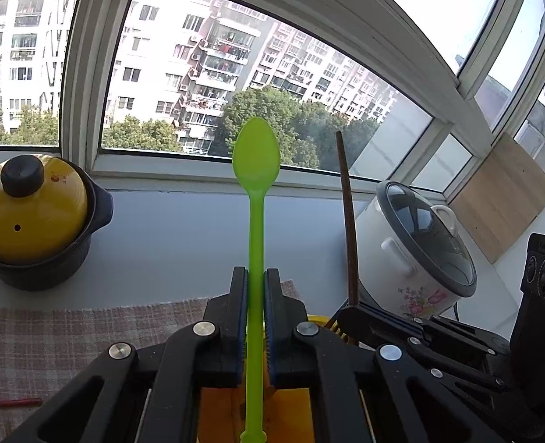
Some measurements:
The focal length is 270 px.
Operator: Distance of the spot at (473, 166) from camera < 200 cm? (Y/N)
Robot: Y
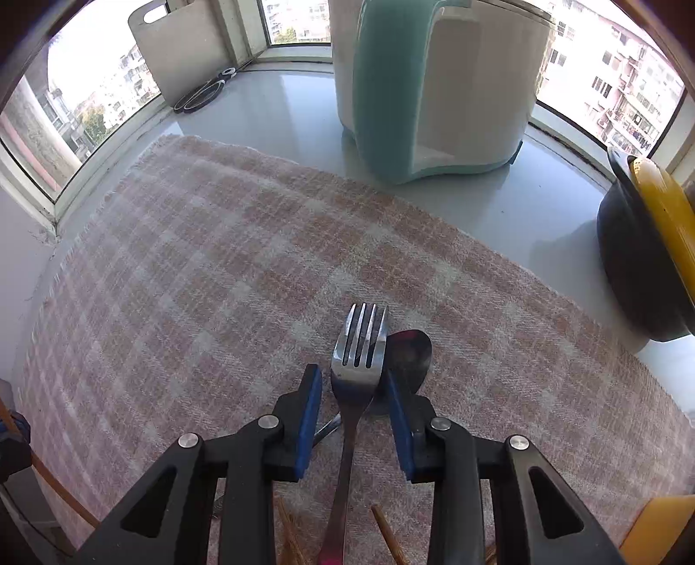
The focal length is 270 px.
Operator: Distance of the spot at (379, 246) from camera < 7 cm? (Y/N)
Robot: N
